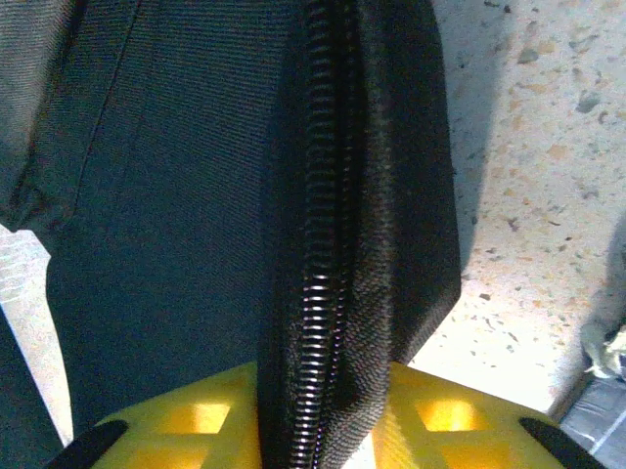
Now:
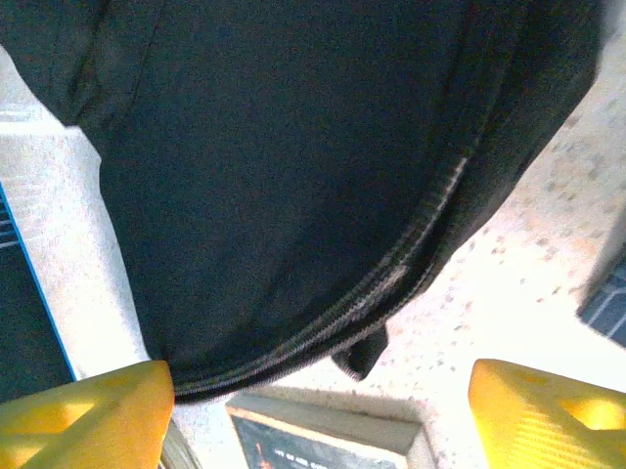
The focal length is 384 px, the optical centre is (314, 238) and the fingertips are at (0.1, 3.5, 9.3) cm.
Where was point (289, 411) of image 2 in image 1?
out of view
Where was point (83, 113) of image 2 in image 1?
[29, 218]
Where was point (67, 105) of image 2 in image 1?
[9, 212]
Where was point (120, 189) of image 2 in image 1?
[63, 298]
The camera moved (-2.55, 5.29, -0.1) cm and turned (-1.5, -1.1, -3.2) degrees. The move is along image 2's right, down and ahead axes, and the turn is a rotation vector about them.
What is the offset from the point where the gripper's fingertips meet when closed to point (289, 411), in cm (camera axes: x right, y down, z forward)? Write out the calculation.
In image 1: out of view, so can't triangulate
Depth ≈ 22.6 cm
Right of the camera = (x - centre x) × depth / focal length = (289 - 314) × 22.6 / 384 = -1.5 cm
Down from the camera = (y - centre y) × depth / focal length = (411 - 238) × 22.6 / 384 = 10.2 cm
Offset = (right, down, depth) - fingertips = (-1.5, 10.2, 22.6) - (0.1, 3.5, 9.3) = (-1.6, 6.7, 13.3) cm
Is that point where the fingertips would close? no
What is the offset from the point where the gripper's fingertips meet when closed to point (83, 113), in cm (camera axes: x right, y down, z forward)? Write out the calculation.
In image 1: (29, 218)
Lens distortion: small
Without the rotation = (29, 218) rotated by (1.5, 1.1, 3.2) degrees = (41, 193)
Shift in y = 193 - 113 = 80 px
Pixels from centre = 193 - 238 = -45 px
Depth = (focal length × move down - pixels from centre × move ahead) / shift = (384 × 5.29 - (-45) × (-0.1)) / 80 = (2031.36 - 4.5) / 80 = 2026.86 / 80 = 25.3 cm
Right of the camera ≈ -15.4 cm
Down from the camera ≈ -8.4 cm
Offset = (right, down, depth) - fingertips = (-15.4, -8.4, 25.3) - (0.1, 3.5, 9.3) = (-15.5, -11.9, 16.0) cm
Is that point where the fingertips would close? no
